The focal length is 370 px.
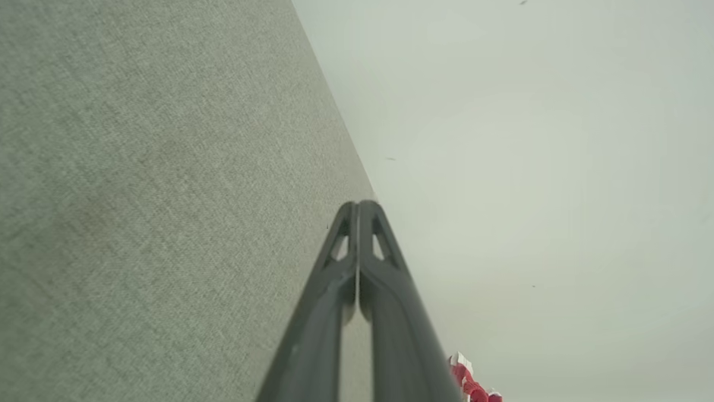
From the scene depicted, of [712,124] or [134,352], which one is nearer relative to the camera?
[134,352]

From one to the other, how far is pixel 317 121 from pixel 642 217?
0.65 meters

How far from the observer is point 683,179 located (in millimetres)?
626

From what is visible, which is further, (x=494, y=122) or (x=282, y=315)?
(x=494, y=122)

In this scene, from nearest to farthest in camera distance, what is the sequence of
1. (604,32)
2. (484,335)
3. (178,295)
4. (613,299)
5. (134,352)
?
(134,352)
(178,295)
(604,32)
(613,299)
(484,335)

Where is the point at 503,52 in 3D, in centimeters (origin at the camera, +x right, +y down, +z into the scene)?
(21.7, -22.0, 54.5)

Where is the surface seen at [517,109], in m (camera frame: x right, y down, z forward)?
(0.257, -0.146, 0.591)

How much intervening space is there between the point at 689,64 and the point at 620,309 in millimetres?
532

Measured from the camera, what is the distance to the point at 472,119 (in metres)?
0.61

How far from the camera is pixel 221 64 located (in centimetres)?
23.9

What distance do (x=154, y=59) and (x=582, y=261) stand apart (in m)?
0.82

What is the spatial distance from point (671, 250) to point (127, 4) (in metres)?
0.93

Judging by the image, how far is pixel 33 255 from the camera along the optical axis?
11.9 cm

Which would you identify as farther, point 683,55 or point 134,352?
point 683,55

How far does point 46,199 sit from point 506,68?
0.58 m

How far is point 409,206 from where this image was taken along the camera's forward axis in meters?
0.71

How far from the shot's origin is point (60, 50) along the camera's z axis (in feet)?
0.45

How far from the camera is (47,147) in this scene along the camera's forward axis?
128 mm

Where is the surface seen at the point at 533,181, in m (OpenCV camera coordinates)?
(0.315, -0.036, 0.661)

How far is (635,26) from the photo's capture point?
508mm

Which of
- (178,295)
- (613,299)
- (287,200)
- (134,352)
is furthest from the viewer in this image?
(613,299)

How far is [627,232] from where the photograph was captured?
699 millimetres

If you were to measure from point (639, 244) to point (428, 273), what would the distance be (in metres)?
0.41
